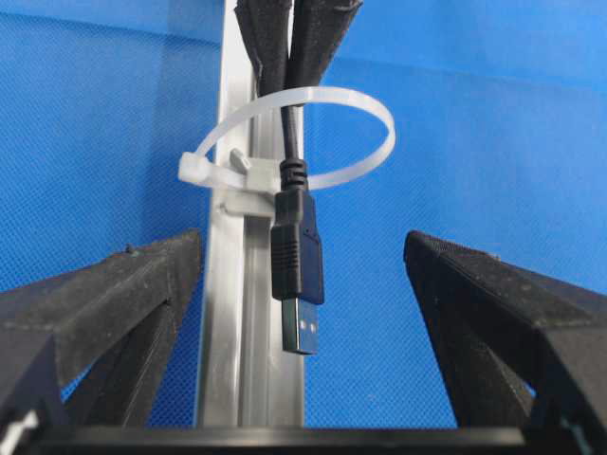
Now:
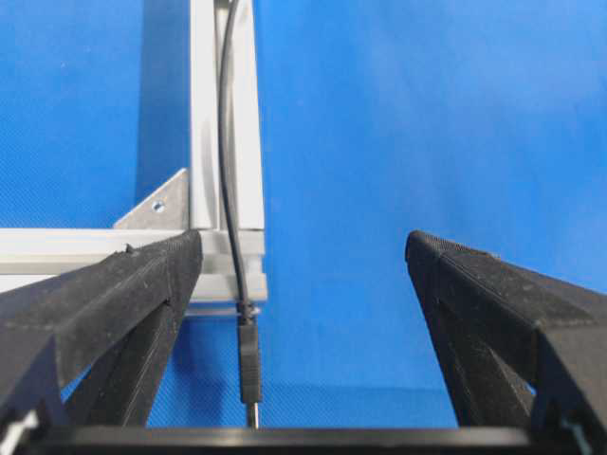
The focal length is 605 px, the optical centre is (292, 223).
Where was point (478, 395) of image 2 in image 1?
on the gripper
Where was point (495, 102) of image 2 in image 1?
out of view
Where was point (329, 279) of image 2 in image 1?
out of view
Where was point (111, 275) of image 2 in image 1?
on the gripper
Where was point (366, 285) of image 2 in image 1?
out of view
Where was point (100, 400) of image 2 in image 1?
on the gripper
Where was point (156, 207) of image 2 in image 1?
out of view
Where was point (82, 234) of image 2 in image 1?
out of view
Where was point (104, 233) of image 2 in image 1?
out of view
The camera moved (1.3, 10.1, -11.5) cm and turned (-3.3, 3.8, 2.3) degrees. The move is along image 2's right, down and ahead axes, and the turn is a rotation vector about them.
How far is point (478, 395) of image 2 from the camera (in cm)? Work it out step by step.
In image 1: it moves with the camera, so can't triangulate
Estimated depth ≈ 11.4 cm
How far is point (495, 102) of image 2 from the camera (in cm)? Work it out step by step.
In image 1: out of view, so can't triangulate
Estimated depth ≈ 35.1 cm
